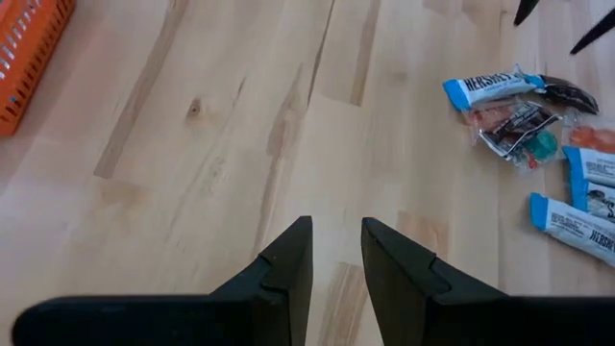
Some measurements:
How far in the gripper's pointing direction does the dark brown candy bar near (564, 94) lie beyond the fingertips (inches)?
Approx. 8.1 inches
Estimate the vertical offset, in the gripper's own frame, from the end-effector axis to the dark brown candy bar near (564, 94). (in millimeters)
Up 28 millimeters
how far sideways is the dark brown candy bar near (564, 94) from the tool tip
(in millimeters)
Right 230 millimeters
